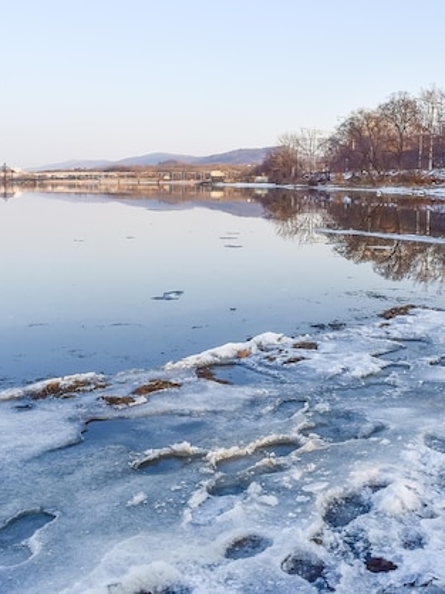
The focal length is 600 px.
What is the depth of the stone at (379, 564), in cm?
296.7
